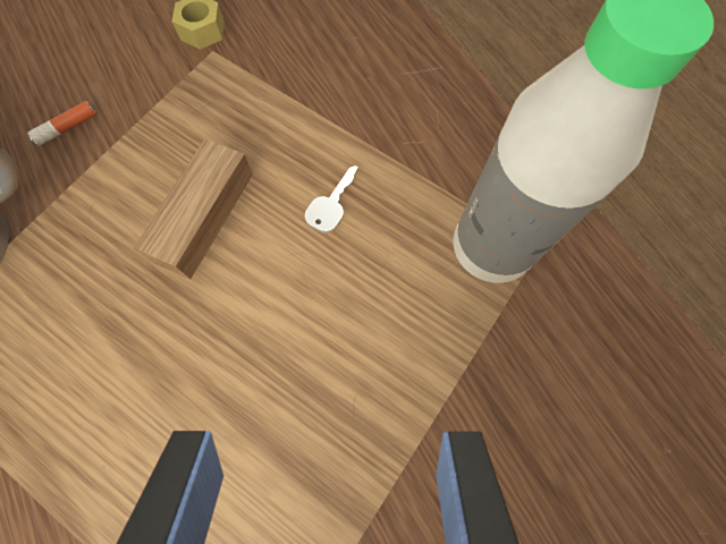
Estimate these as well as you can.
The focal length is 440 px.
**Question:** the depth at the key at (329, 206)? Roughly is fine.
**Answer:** 0.29 meters

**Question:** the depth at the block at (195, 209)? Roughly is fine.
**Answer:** 0.27 meters

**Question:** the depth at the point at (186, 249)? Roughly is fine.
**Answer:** 0.26 meters

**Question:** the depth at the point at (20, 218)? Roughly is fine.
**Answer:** 0.29 meters

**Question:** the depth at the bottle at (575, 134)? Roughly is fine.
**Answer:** 0.15 meters

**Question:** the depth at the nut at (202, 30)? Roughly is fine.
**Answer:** 0.33 meters

